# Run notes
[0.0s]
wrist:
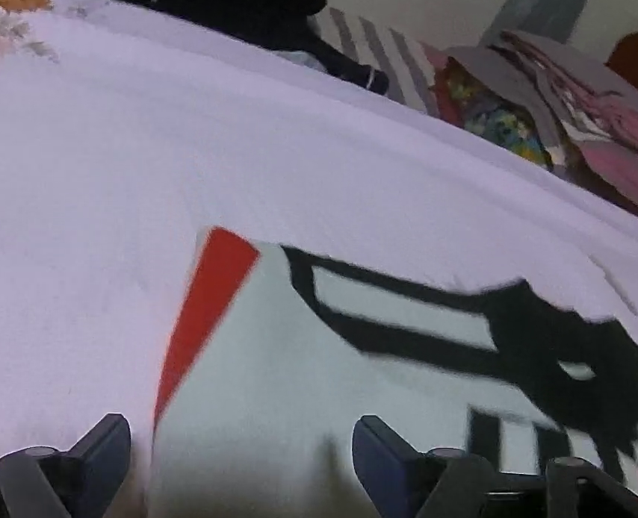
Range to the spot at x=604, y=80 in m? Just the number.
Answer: 1.03
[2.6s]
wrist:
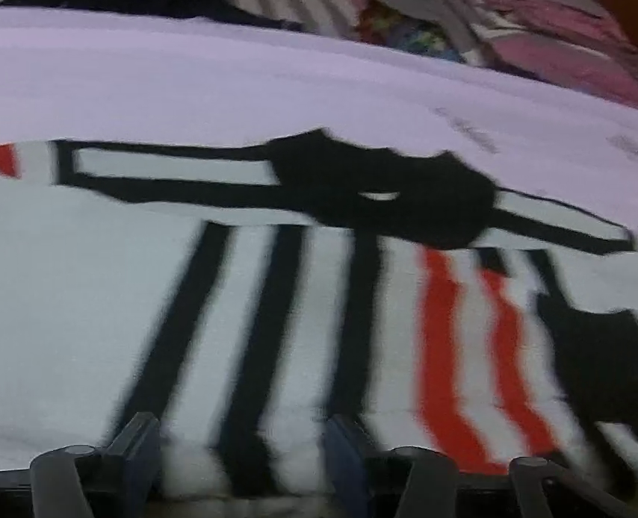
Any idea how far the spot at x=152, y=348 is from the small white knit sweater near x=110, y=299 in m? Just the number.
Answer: 0.03
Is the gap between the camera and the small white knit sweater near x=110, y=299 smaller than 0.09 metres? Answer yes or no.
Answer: no
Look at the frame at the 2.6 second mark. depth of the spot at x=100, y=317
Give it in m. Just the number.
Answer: 0.21
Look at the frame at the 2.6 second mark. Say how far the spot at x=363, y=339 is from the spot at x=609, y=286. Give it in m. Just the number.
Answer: 0.18
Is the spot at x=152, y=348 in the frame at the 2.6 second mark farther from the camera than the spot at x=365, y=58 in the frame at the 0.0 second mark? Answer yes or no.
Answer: no
